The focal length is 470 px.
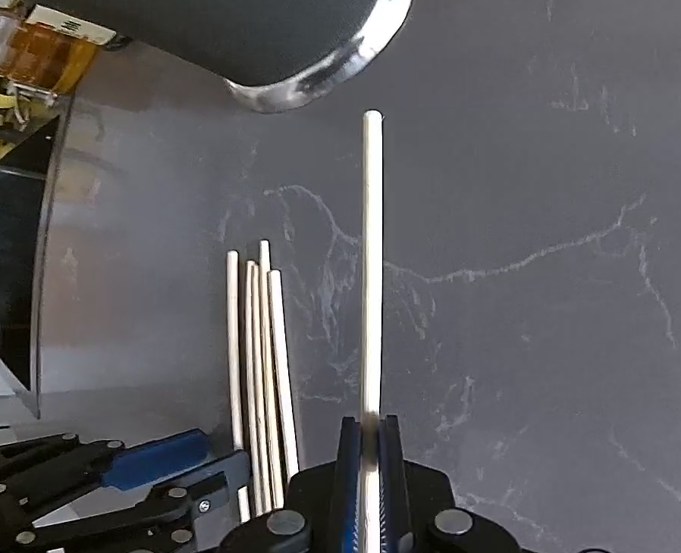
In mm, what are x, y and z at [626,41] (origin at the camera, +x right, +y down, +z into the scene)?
(92, -80, 118)

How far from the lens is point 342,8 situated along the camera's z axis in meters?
0.160

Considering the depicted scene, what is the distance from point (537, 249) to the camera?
13.4cm

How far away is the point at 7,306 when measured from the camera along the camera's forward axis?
0.478 metres

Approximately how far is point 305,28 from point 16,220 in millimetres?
504

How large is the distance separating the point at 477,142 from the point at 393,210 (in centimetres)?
3.9

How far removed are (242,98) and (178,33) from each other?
68 mm

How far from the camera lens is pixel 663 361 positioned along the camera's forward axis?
0.354 ft

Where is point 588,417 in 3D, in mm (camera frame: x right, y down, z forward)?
(73, 41, 120)

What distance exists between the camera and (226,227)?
0.219 m

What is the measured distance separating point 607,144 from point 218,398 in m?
0.196

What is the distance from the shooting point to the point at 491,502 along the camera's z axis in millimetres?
134

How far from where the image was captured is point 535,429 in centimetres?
12.9

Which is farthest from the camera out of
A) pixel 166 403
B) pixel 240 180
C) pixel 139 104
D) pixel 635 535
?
pixel 139 104

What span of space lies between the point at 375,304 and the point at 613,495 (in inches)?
3.69

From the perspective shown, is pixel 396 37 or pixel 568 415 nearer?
pixel 568 415

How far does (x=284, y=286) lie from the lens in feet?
0.635

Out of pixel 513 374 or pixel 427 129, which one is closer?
pixel 513 374

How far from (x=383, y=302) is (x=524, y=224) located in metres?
0.057

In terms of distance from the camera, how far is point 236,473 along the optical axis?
0.178 meters

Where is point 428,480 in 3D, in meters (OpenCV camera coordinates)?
(0.018, 0.043, 0.090)

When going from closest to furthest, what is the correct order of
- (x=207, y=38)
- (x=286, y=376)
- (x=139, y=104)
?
(x=207, y=38), (x=286, y=376), (x=139, y=104)

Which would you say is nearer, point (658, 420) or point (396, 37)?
point (658, 420)
